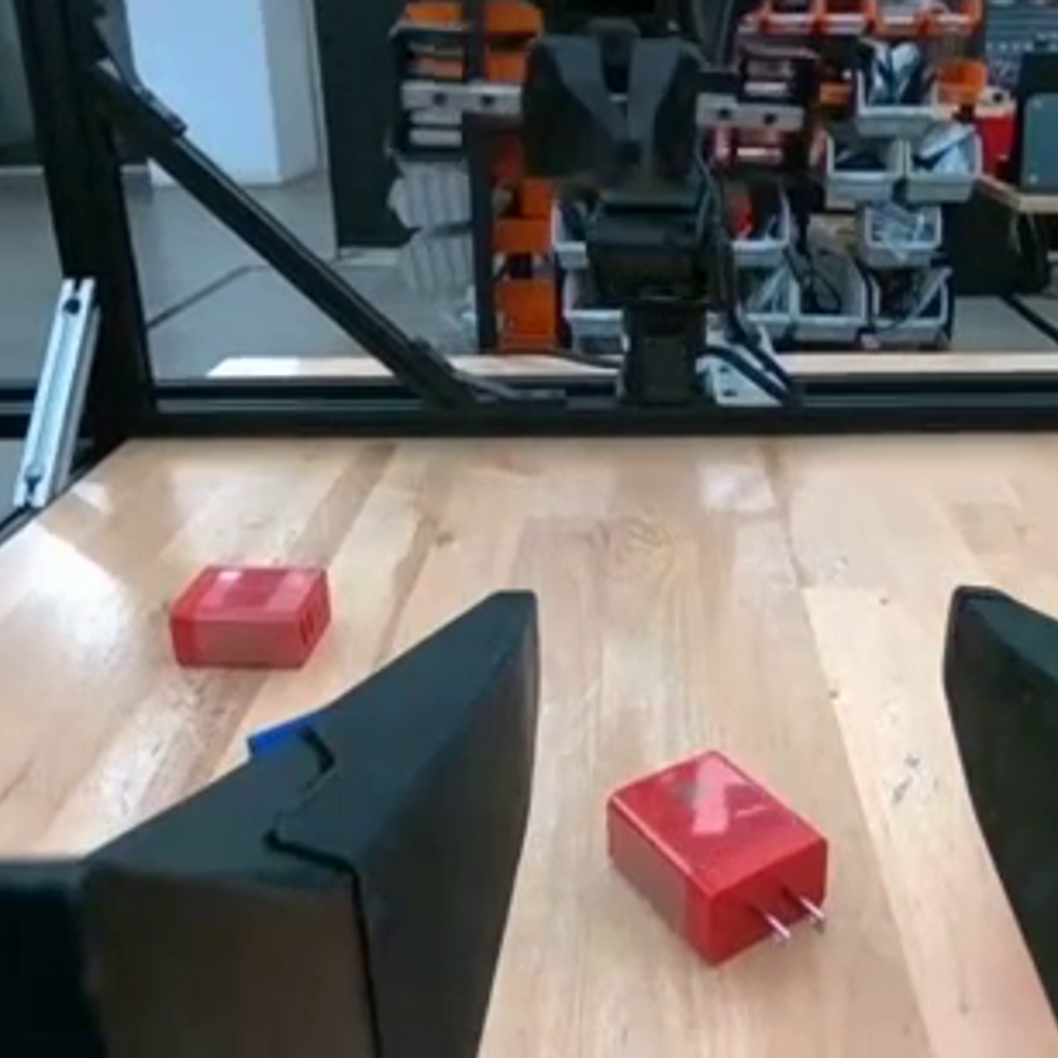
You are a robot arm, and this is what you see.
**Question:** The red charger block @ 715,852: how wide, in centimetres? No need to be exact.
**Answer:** Best guess: 6 centimetres.

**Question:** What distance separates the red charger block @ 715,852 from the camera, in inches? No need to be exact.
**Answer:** 13 inches or so.

